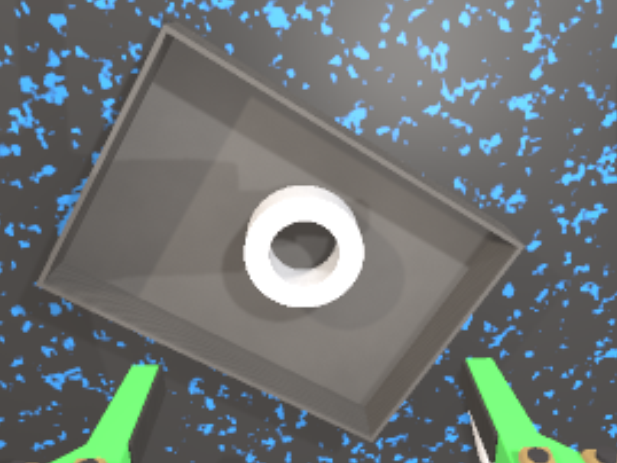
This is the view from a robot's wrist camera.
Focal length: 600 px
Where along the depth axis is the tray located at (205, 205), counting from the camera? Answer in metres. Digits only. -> 0.280
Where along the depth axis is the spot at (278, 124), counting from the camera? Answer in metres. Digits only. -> 0.268
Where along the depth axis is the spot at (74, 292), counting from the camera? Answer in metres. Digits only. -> 0.270
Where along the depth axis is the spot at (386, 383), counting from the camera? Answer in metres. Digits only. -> 0.313
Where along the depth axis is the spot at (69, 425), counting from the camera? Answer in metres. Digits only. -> 0.323
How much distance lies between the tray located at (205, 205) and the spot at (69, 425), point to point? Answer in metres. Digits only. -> 0.148
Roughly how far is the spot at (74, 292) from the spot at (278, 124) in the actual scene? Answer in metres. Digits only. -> 0.118
